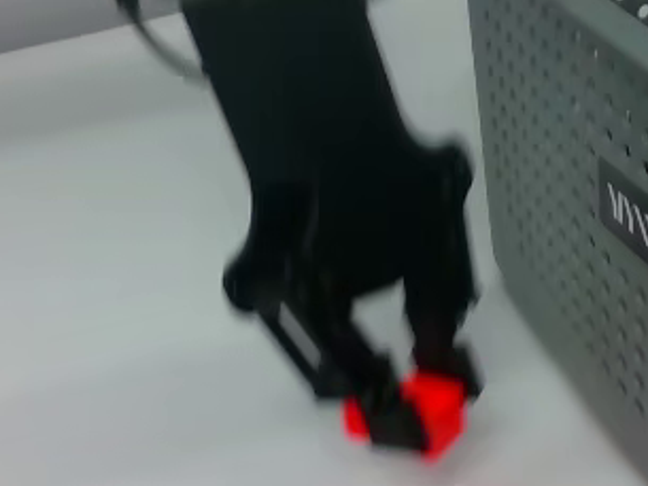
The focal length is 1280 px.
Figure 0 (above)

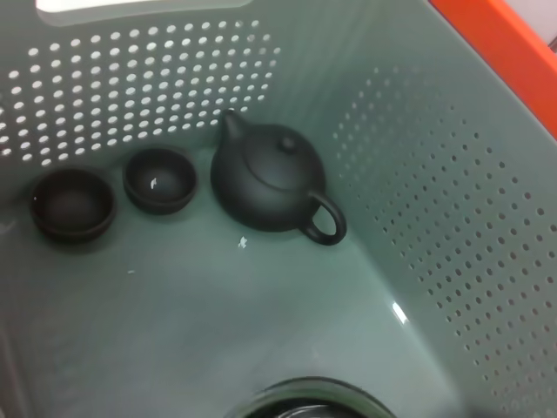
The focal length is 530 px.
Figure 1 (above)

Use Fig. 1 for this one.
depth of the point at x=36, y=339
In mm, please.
roughly 286 mm
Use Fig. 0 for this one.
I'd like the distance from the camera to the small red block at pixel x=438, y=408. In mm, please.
roughly 395 mm
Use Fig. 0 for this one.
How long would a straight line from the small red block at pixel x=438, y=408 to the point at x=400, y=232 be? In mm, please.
roughly 61 mm
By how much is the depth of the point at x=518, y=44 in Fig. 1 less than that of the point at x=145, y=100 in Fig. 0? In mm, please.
432 mm
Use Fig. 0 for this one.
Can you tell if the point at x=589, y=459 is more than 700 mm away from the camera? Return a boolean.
false
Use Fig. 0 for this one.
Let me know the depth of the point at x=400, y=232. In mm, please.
roughly 370 mm
